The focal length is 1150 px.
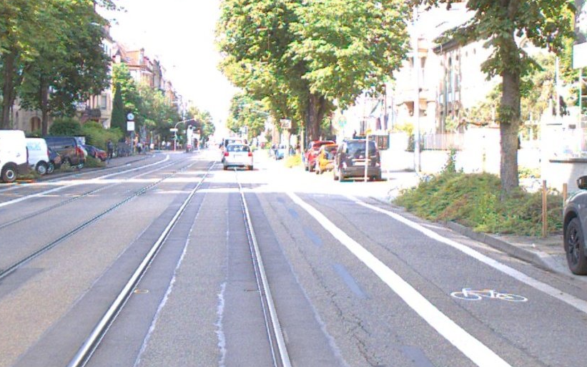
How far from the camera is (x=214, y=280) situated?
1353 centimetres

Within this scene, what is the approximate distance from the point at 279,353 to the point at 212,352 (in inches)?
20.3

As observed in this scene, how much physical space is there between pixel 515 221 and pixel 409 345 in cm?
1246

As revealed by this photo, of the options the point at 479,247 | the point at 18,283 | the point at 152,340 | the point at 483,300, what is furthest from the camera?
the point at 479,247

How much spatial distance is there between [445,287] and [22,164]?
111 feet

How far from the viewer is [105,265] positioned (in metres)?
15.2

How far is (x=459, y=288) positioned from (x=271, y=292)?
238 centimetres

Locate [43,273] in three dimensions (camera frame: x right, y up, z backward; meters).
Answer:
(-3.12, -1.07, -14.35)

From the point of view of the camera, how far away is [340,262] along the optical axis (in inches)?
629

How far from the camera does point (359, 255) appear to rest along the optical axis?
17.1 metres

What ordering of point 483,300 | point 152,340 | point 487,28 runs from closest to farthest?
1. point 152,340
2. point 483,300
3. point 487,28

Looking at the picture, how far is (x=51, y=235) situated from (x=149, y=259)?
15.4ft

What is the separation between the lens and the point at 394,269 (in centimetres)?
1538

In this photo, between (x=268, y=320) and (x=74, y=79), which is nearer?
(x=268, y=320)

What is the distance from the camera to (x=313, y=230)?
21.8 metres

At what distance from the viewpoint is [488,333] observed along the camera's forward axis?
1018cm

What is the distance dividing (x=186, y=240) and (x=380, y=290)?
6.75m

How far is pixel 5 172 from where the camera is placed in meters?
44.5

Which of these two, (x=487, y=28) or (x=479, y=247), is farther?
(x=487, y=28)

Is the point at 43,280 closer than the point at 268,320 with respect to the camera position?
No

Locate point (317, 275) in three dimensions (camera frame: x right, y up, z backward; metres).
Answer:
(0.29, -1.08, -14.28)

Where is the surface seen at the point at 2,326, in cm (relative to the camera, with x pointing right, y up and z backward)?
(-254, -119, -1005)

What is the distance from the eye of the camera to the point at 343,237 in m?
20.6
